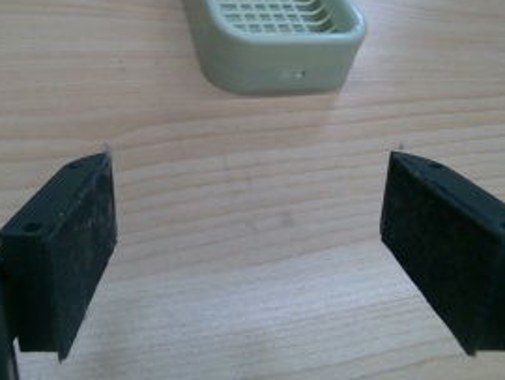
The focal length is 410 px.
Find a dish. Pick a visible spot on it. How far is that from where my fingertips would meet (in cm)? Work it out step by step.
Where the fingertips would meet: at (242, 182), depth ≈ 11.4 cm
Dish: at (274, 8), depth ≈ 24.2 cm
Forward = object depth − fingertip depth = 24.2 − 11.4 = 12.8 cm
Right of the fingertips ≈ 3.0 cm
Down from the fingertips ≈ -9.5 cm
Total distance = √(forward² + right² + down²) = √(12.8² + 3.0² + (-9.5)²) = 16.2 cm
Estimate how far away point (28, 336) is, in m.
0.070
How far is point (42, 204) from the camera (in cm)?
7.5
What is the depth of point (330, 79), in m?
0.221
